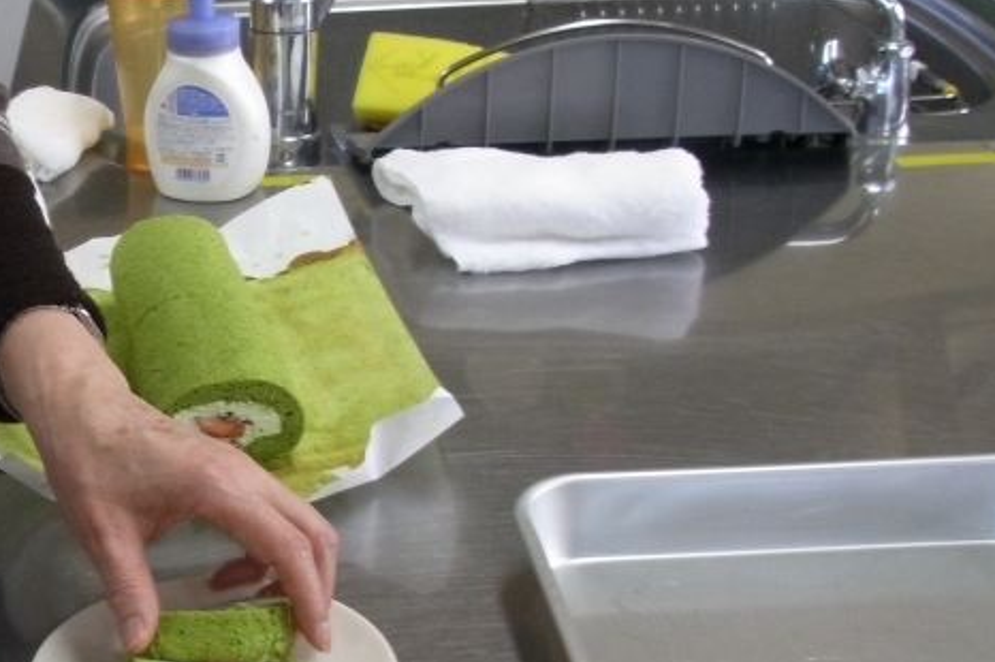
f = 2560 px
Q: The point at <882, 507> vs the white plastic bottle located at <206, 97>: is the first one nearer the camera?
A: yep
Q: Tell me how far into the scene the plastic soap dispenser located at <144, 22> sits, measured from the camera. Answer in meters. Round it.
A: 1.82m
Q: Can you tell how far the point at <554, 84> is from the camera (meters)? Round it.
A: 1.79m
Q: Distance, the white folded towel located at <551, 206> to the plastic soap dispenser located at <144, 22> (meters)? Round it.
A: 0.35m
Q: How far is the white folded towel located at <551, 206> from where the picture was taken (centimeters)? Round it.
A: 165cm
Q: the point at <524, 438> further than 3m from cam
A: nope
